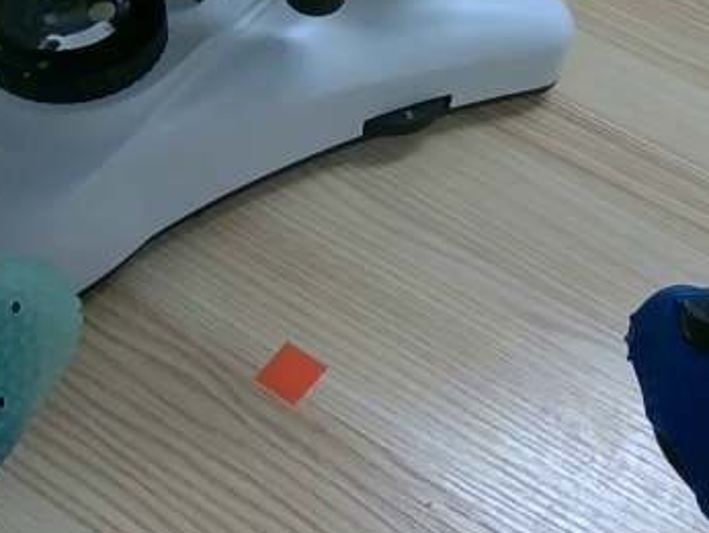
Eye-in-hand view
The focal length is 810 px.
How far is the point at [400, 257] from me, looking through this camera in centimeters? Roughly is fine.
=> 33 cm
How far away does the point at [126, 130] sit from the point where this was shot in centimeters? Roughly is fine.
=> 27 cm
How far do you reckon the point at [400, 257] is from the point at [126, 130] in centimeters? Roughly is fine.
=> 12 cm
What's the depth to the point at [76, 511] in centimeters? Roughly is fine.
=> 27 cm
